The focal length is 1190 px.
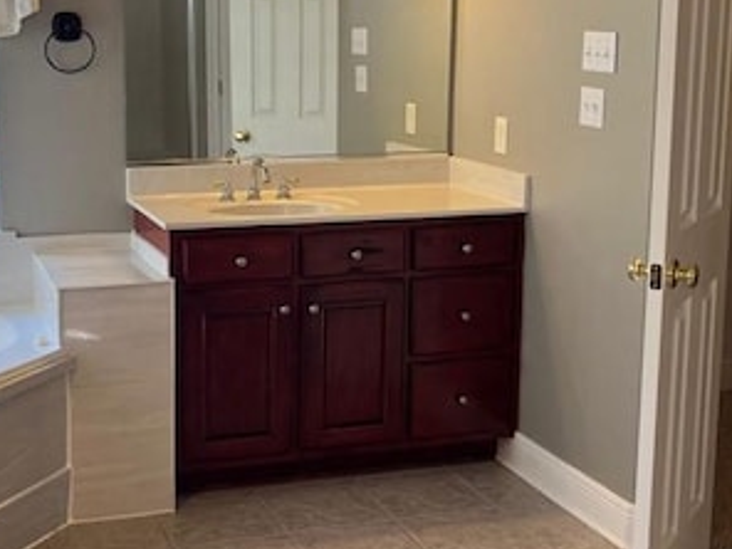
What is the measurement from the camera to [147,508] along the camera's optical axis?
3491 mm

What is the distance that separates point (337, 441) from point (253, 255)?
0.66m

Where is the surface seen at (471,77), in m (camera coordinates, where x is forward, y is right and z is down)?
(4.08, 0.35, -0.67)

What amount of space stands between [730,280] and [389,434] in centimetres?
167

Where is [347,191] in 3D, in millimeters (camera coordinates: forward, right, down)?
(4099, -66, -286)

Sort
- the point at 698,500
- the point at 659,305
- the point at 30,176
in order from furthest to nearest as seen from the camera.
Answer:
1. the point at 30,176
2. the point at 698,500
3. the point at 659,305

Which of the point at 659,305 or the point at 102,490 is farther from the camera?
the point at 102,490

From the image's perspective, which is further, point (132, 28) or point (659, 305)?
point (132, 28)

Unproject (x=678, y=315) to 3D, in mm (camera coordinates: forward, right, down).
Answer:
(2768, 696, 89)

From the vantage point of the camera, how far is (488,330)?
153 inches

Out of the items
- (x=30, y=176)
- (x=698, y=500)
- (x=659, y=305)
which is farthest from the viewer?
(x=30, y=176)

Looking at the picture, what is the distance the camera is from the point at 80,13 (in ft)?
12.2

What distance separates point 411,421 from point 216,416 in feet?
2.12

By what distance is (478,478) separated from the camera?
12.8 feet

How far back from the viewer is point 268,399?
362cm

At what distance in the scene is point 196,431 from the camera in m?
3.55

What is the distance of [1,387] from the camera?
121 inches

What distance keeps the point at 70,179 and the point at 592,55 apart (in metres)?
1.68

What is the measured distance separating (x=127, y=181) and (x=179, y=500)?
1.05 m

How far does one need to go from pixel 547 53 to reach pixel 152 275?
4.45ft

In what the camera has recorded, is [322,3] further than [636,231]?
Yes

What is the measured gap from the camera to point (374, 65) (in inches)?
162

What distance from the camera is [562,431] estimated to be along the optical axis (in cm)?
371
